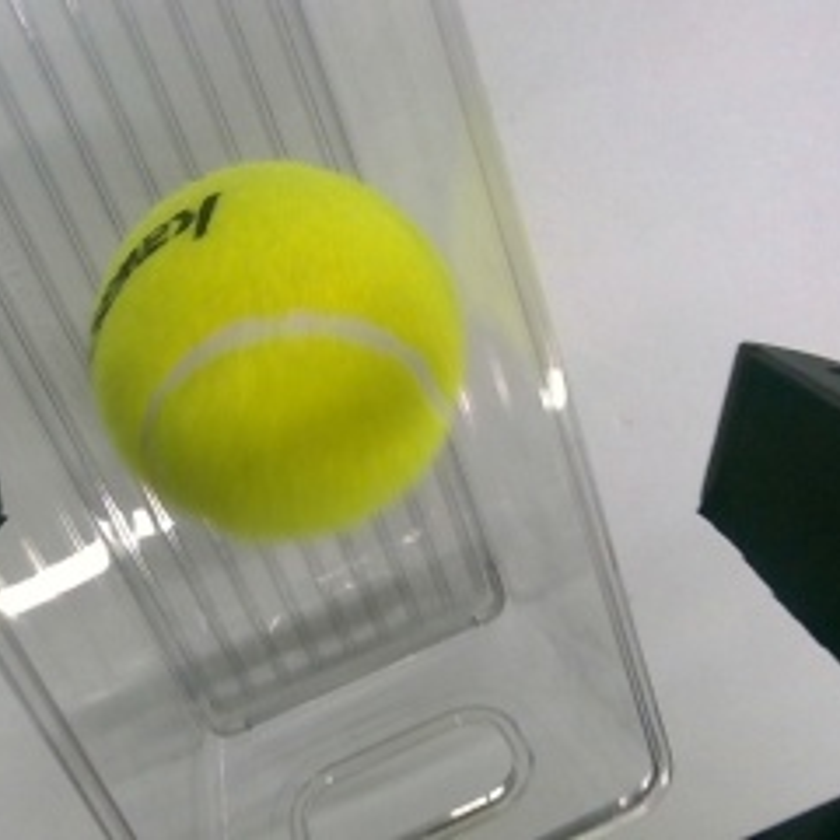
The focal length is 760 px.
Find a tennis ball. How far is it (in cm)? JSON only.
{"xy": [278, 323], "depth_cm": 11.8}
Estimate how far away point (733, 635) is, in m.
0.239
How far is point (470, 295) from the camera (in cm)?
19.2
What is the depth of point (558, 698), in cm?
23.3
